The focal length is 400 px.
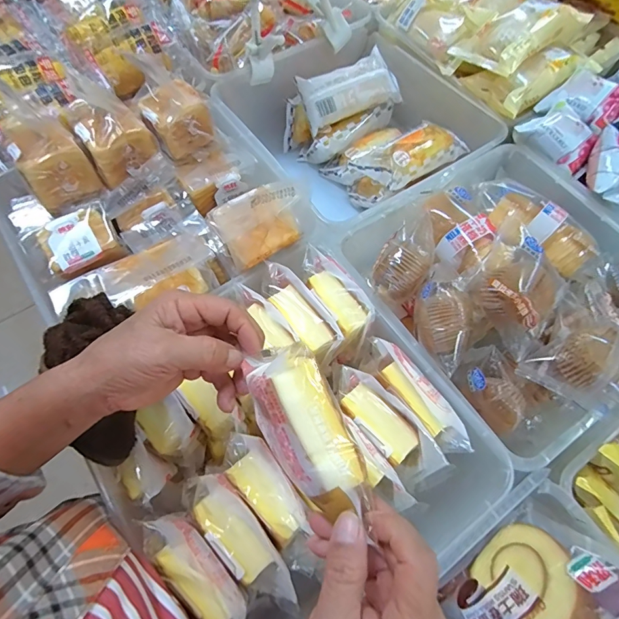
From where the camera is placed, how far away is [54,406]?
243 mm

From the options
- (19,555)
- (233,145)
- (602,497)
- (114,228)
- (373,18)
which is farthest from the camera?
(373,18)

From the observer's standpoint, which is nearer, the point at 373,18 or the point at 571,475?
the point at 571,475

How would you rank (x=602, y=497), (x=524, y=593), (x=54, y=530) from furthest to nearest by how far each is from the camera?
(x=602, y=497), (x=524, y=593), (x=54, y=530)

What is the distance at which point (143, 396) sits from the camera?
264mm

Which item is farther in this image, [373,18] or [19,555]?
[373,18]

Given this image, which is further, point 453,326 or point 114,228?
point 114,228

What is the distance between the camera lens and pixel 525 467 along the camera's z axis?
0.336 meters

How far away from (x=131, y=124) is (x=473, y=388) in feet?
1.468

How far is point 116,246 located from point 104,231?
0.066 feet

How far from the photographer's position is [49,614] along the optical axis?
0.635 ft

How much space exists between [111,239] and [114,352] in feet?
0.785

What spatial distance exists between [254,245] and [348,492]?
0.252 m

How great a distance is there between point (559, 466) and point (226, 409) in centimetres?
28.3

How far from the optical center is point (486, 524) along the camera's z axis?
31.9 cm

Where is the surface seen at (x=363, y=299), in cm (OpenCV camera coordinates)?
(5.1, -1.0, 38.5)

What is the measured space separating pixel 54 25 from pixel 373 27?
41.7 cm

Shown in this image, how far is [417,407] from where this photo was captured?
13.83 inches

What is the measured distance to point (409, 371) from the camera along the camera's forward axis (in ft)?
1.176

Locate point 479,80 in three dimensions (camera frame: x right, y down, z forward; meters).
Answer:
(0.209, -0.280, 0.491)

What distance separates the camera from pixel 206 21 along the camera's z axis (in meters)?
0.571

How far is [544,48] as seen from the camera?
0.468m

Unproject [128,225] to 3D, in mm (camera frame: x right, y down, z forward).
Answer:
(-203, -95, 449)
